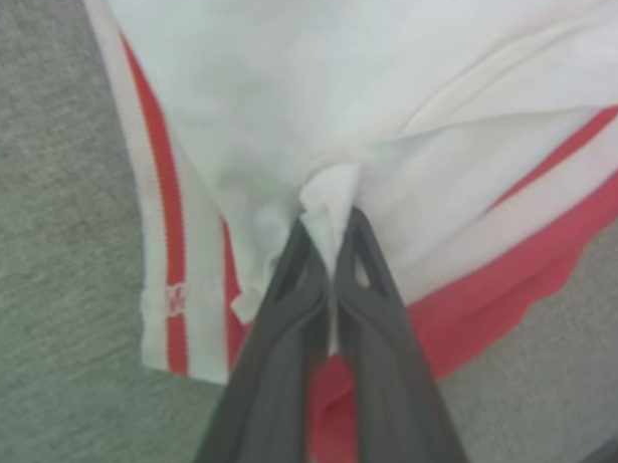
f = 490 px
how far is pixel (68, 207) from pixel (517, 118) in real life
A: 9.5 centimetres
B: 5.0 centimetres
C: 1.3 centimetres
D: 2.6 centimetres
A: 9.5 centimetres

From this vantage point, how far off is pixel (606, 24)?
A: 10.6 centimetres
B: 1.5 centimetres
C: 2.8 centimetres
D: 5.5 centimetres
A: 10.6 centimetres

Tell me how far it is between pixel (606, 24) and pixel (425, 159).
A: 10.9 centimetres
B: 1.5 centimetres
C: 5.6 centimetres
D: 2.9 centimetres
C: 5.6 centimetres

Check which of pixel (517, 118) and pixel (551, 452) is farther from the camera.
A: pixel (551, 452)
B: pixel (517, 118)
A: pixel (551, 452)

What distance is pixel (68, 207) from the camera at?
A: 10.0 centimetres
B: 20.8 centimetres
A: 10.0 centimetres

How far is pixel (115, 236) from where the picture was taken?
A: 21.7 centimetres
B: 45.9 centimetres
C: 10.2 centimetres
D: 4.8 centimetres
C: 10.2 centimetres

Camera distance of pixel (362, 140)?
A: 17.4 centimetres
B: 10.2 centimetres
B: 10.2 centimetres

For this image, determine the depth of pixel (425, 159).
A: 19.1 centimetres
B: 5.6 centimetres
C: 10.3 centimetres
C: 10.3 centimetres

